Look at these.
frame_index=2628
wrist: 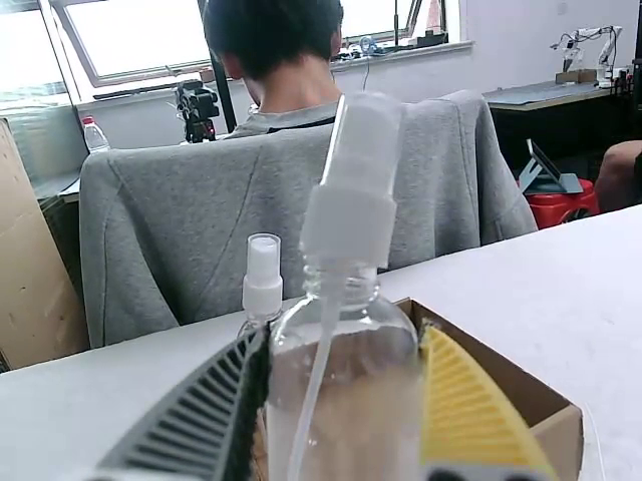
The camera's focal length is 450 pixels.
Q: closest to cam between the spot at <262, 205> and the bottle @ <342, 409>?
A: the bottle @ <342, 409>
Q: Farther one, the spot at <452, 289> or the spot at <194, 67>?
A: the spot at <194, 67>
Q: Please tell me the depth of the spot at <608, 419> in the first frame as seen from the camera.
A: 32.0 centimeters
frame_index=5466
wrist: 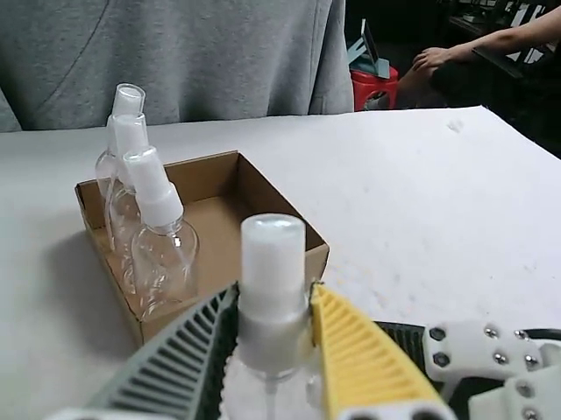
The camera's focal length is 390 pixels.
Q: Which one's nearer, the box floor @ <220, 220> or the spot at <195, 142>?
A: the box floor @ <220, 220>
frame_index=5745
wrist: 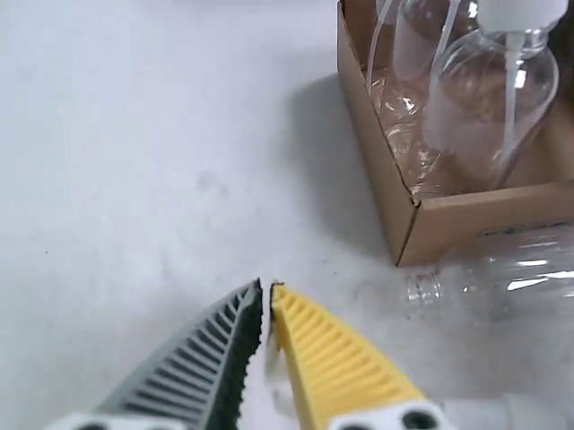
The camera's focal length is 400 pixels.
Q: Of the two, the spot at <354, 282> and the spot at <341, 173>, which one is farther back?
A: the spot at <341, 173>
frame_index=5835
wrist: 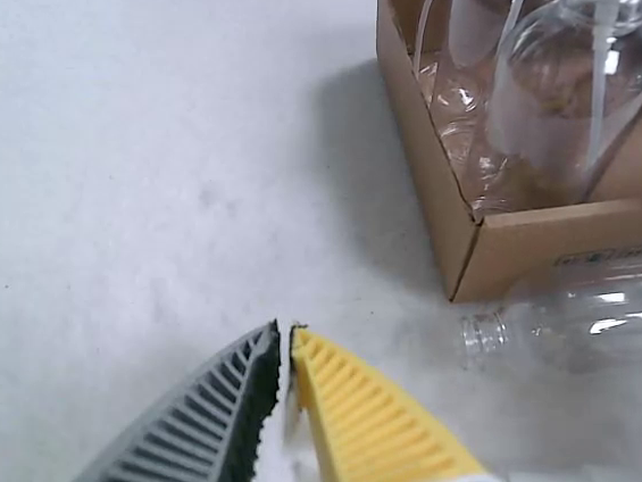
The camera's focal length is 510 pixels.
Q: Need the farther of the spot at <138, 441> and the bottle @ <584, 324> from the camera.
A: the bottle @ <584, 324>
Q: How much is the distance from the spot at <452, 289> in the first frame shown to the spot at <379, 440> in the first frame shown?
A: 44.3 centimeters
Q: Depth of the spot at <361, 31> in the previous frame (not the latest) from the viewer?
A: 24.7 centimeters
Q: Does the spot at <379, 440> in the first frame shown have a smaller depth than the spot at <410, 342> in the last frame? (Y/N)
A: Y
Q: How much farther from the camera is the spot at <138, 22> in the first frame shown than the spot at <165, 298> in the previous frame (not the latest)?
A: 215.9 centimeters
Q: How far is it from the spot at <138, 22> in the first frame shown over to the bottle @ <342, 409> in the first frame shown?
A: 271.6 centimeters
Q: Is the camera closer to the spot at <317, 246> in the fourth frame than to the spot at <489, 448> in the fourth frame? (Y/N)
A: N
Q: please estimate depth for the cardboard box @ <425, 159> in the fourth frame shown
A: 19.8 centimeters
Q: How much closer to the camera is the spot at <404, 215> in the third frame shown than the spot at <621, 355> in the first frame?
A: 21.2 centimeters
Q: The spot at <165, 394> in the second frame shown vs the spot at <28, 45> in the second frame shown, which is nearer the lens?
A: the spot at <165, 394> in the second frame shown
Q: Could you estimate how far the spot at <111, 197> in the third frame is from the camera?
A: 23.4 centimeters
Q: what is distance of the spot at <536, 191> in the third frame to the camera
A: 15.3 centimeters
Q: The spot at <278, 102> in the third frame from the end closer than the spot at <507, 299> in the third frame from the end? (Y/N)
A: N
